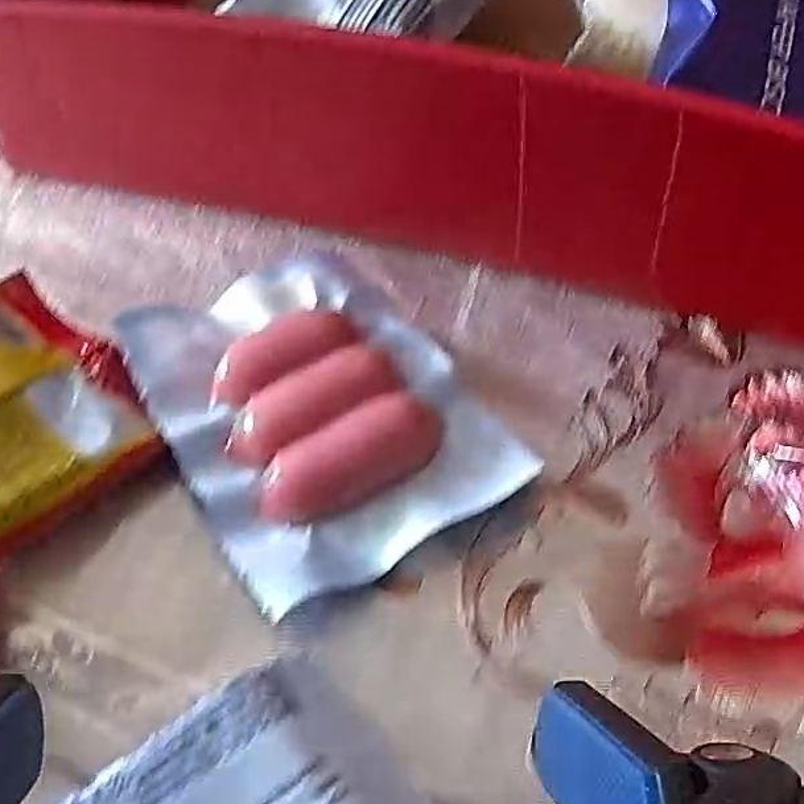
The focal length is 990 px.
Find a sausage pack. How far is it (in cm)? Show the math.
Location: (326, 435)
Edge pixels: (187, 481), (436, 344)
Size in the image = √((436 − 187)² + (481 − 344)²) = 284 px
Physical size ≈ 6.8 cm
Distance from the camera = focal length × physical size ÷ size in the image = 990 × 6.8 ÷ 284 = 23.7 cm
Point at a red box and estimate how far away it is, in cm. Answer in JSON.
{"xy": [634, 190], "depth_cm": 20.8}
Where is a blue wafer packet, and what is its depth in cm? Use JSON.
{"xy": [766, 23], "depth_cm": 21.8}
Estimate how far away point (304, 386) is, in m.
0.224
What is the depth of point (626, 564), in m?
0.207
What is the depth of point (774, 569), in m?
0.200
